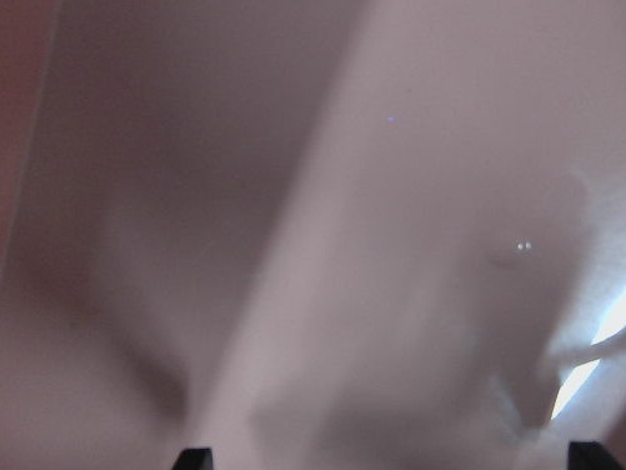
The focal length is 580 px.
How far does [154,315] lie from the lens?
14.5 cm

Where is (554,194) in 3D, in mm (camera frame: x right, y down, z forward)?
(54, -9, 128)

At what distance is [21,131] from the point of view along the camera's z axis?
0.13 meters

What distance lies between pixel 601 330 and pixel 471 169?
53 mm

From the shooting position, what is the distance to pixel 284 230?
135 mm

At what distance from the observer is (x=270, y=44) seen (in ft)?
0.40

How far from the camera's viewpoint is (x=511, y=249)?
133mm

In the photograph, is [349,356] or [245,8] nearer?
[245,8]

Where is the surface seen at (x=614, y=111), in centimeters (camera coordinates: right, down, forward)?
(6.4, -2.6, 12.1)

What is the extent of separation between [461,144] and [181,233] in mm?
67

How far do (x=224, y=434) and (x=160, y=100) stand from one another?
3.45 inches

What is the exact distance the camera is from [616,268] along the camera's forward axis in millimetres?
133

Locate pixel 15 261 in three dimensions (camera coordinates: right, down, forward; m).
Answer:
(-0.071, 0.007, 0.143)

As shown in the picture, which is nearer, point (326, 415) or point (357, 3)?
point (357, 3)

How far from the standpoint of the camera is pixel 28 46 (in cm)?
12.1

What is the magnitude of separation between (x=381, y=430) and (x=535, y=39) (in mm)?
102

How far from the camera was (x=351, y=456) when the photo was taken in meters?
0.16

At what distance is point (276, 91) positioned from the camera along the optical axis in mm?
125

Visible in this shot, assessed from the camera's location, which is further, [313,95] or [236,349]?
[236,349]

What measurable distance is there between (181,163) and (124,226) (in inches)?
0.84
